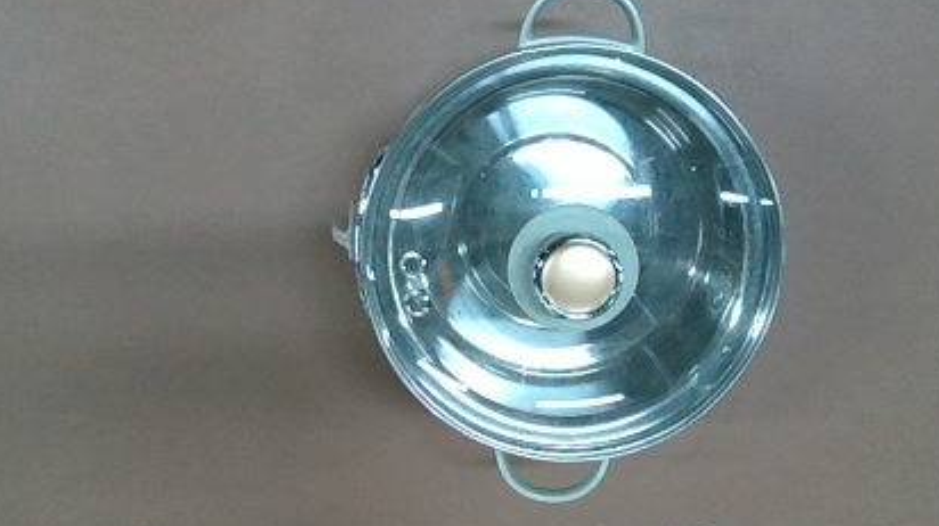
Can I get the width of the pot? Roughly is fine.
Approximately 24 centimeters

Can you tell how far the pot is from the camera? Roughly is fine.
Approximately 45 centimeters

